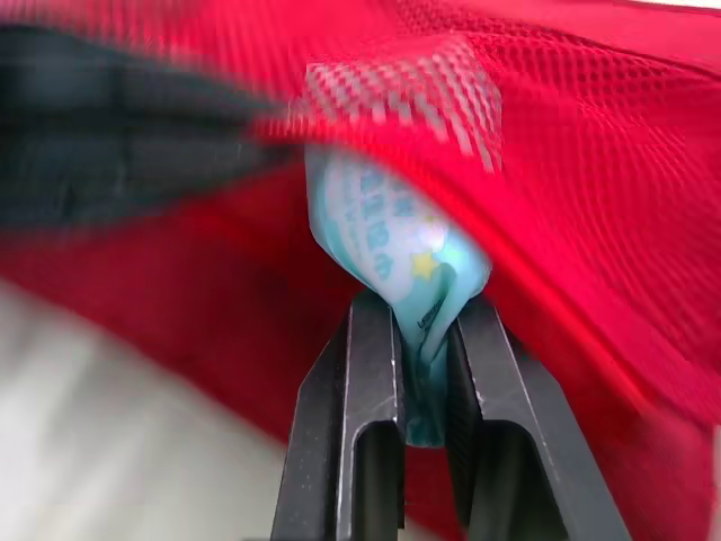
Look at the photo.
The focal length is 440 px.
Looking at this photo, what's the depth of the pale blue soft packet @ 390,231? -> 0.069 metres
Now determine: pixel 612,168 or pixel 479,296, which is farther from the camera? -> pixel 612,168
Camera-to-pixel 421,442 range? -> 0.078 metres
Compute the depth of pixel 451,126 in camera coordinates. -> 0.073 metres
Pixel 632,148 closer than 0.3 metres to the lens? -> yes
